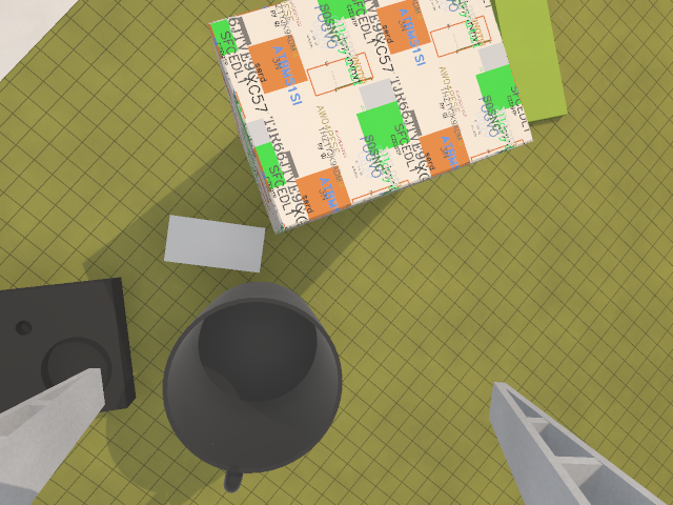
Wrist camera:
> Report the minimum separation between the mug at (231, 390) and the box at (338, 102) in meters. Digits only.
0.036
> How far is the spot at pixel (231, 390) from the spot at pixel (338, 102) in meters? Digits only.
0.249
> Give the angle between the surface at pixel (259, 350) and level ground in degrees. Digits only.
0
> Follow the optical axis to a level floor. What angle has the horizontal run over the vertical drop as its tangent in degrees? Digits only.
9
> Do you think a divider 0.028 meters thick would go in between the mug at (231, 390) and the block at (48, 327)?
Yes.
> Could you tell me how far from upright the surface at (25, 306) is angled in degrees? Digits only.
90
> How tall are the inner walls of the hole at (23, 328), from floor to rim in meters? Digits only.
0.008
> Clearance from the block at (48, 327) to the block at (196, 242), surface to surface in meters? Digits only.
0.039
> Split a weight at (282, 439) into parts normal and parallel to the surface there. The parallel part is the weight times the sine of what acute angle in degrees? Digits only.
90
